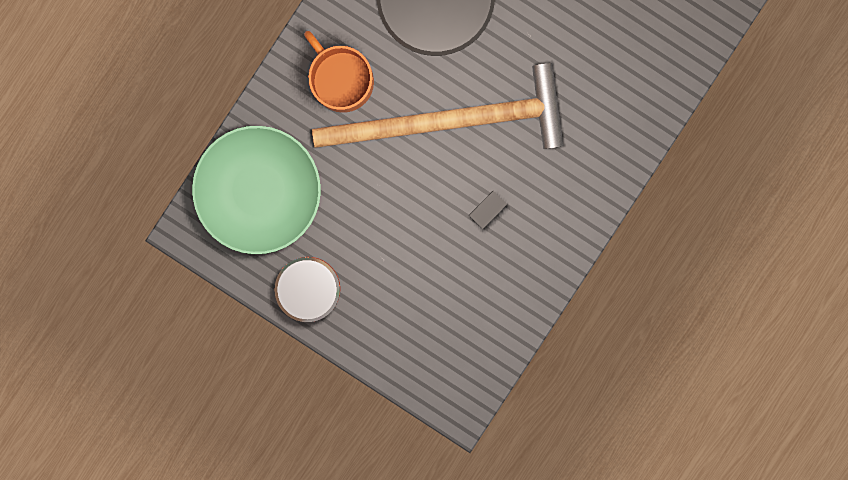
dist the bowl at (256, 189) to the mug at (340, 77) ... 0.18 m.
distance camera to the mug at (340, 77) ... 2.88 m.
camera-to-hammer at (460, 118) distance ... 2.86 m.
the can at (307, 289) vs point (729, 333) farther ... Point (729, 333).
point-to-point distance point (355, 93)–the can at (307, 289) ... 0.27 m.
